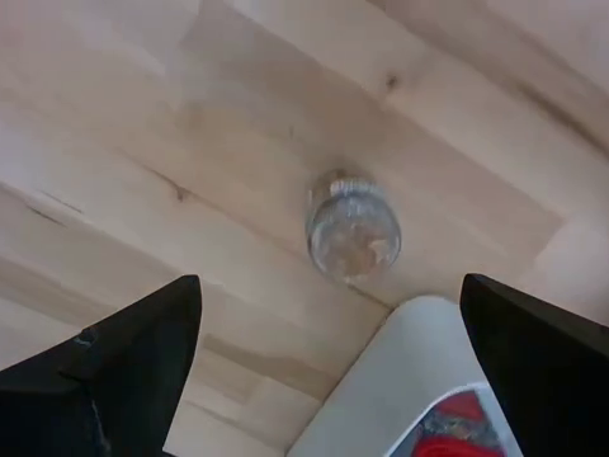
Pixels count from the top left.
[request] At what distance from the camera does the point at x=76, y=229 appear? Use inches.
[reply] 9.0 inches.
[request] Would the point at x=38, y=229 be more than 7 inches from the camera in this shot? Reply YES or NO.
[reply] YES.
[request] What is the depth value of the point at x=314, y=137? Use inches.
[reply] 8.2 inches.
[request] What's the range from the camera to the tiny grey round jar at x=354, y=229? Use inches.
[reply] 6.5 inches.
